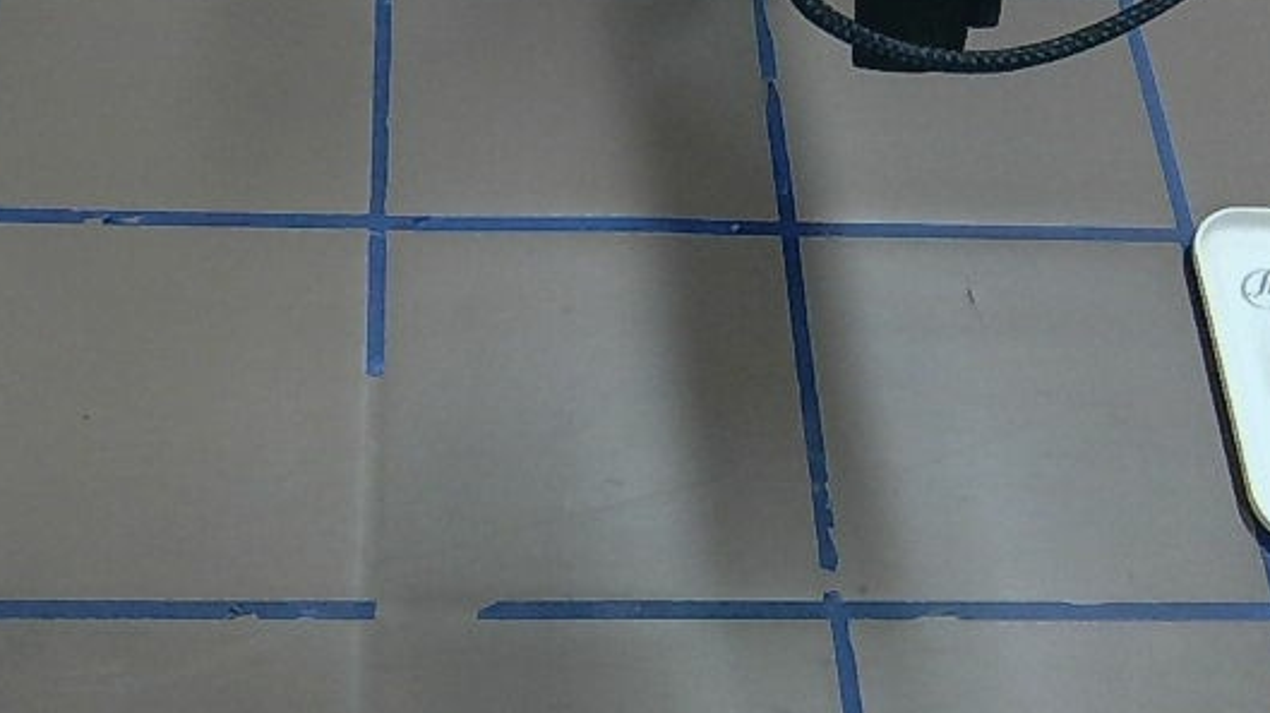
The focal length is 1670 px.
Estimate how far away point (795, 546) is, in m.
0.879
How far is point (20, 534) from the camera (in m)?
0.863
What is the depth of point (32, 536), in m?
0.861
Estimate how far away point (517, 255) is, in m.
0.959
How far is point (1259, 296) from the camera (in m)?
0.969
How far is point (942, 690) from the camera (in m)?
0.842
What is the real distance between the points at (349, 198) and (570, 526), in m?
0.246
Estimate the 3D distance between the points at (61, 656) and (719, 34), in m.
0.545
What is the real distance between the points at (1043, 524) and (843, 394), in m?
0.126
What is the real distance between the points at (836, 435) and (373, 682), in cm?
28.4
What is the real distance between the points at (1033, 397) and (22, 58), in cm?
63.1
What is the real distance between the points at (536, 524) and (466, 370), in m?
0.102
